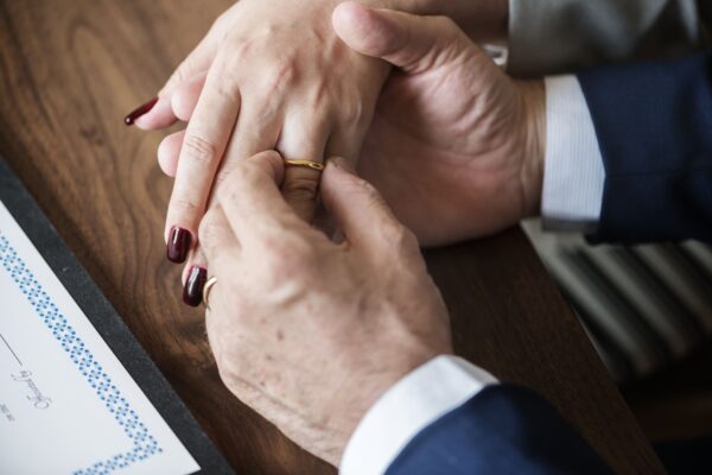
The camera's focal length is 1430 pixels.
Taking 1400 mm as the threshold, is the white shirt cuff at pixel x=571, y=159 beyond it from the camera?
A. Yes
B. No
B. No
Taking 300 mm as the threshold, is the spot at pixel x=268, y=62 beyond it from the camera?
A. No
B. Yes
B. Yes
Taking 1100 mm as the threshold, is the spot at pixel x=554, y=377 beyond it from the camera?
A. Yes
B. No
B. No
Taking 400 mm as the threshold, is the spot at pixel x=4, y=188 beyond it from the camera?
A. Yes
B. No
A. Yes
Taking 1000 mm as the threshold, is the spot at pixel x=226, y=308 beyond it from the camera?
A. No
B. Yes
A. No
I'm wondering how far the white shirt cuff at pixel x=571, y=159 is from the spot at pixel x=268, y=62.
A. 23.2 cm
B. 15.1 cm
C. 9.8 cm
B. 15.1 cm
